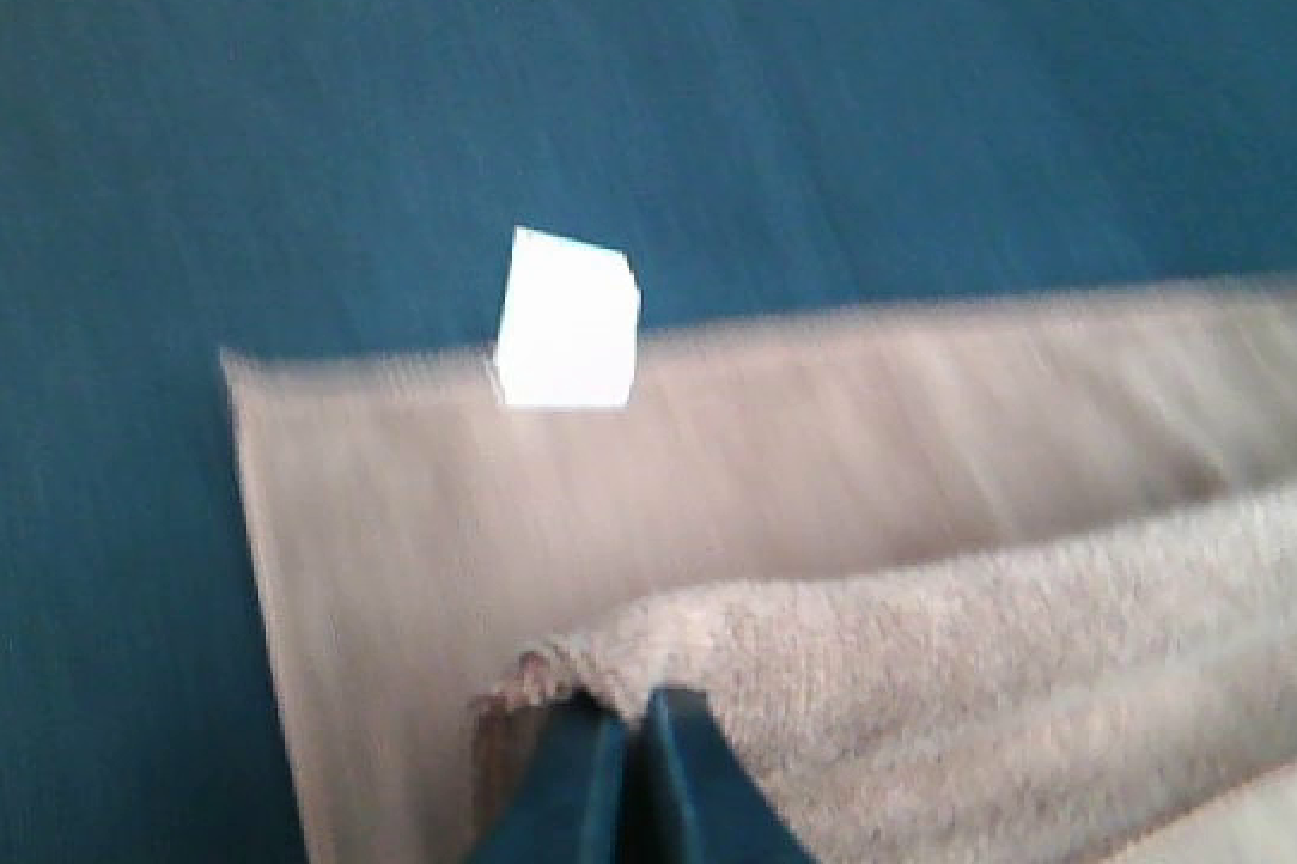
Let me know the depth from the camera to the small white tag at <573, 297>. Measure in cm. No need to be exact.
27 cm

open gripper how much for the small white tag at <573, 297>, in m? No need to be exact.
0.03 m

